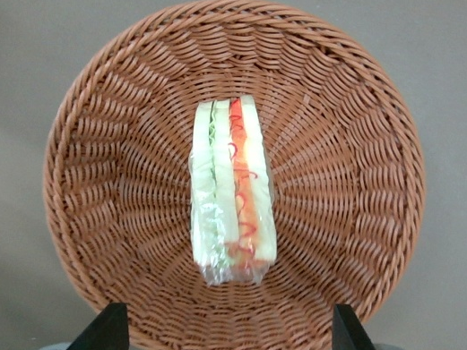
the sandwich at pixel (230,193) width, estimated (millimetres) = 52
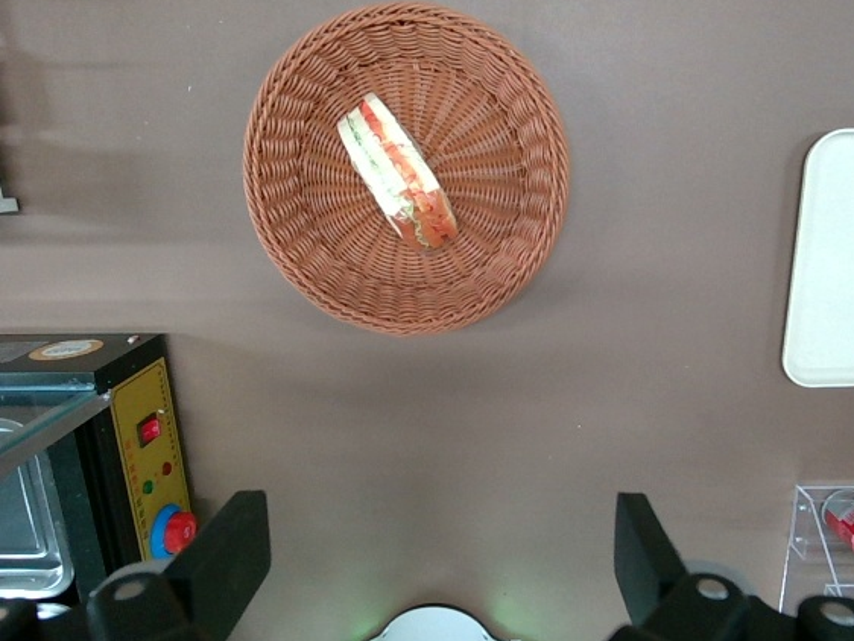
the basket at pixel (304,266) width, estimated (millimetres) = 292
